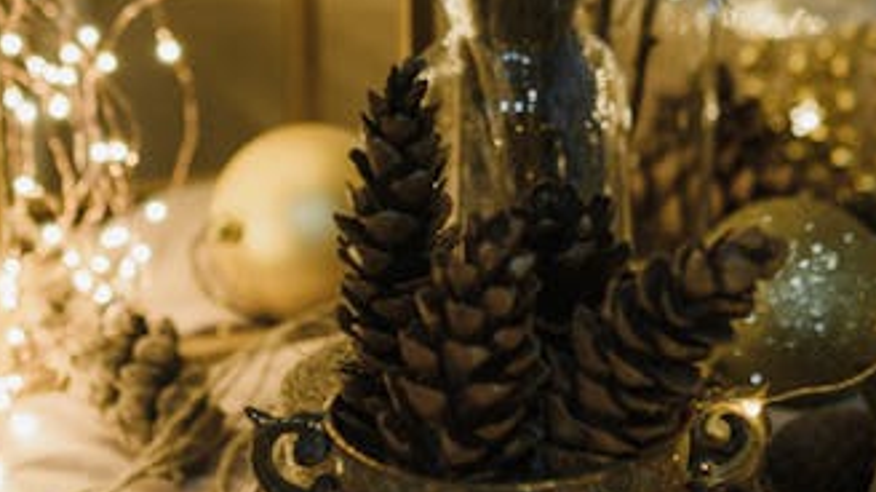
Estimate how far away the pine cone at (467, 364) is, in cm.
97.6
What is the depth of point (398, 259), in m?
1.03
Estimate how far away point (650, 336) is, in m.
0.98
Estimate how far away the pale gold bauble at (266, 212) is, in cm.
152.1
